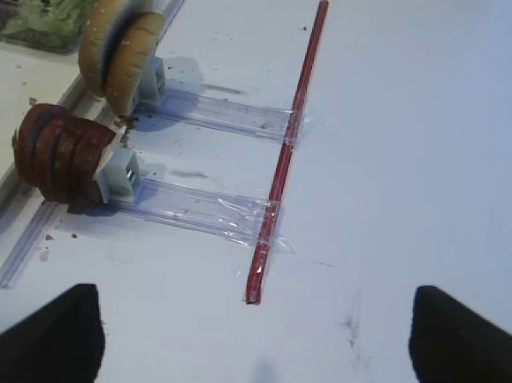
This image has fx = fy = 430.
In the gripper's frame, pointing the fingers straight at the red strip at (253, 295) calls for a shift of 2 millimetres to the left and 100 millimetres down.
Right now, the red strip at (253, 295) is 187 millimetres from the gripper tips.
